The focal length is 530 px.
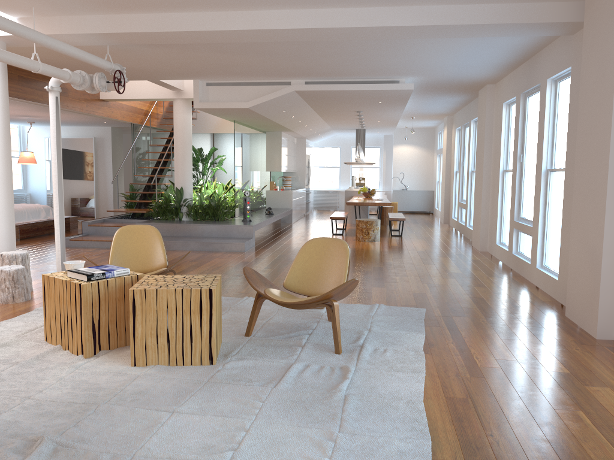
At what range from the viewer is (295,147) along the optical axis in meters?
15.5

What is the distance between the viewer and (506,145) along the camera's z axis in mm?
7995

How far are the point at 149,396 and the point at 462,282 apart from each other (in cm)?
427

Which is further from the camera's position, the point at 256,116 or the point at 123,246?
the point at 256,116

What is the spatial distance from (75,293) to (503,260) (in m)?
6.02

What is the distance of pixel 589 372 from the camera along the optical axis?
3464 millimetres

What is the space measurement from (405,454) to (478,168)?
737 centimetres

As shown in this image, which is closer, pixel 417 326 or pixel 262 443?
pixel 262 443

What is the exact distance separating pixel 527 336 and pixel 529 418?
1540 millimetres

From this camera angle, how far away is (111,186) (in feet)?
43.7

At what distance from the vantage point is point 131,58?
6.81 metres

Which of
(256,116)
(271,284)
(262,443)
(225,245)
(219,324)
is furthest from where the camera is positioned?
(256,116)

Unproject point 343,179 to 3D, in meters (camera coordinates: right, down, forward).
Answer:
(1.26, -1.73, 18.11)

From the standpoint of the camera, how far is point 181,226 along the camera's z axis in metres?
9.17

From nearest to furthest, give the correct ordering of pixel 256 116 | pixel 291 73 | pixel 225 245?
pixel 291 73
pixel 225 245
pixel 256 116

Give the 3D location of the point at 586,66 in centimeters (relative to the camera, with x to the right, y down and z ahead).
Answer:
(236, -138, 448)

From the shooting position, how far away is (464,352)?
3.82m

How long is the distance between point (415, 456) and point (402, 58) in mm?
5351

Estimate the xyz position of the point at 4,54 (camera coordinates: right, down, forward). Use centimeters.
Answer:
(-260, -151, 457)

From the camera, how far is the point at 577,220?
15.1 ft

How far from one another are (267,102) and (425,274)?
373cm

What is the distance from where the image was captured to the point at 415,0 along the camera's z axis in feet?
15.4

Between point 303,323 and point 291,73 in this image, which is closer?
point 303,323
